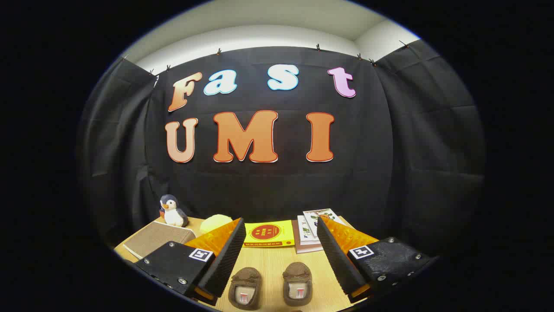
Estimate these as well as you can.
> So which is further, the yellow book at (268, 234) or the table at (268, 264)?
The yellow book, I'd say.
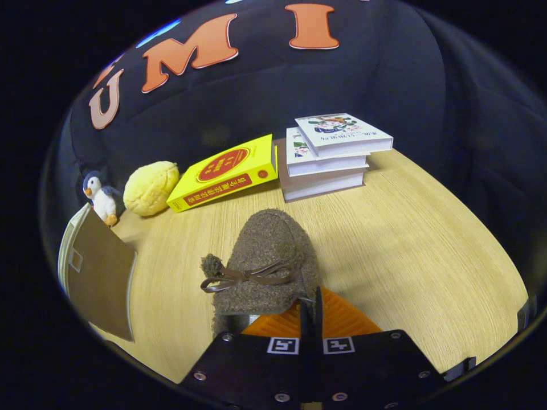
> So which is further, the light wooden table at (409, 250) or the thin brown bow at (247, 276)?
The light wooden table, I'd say.
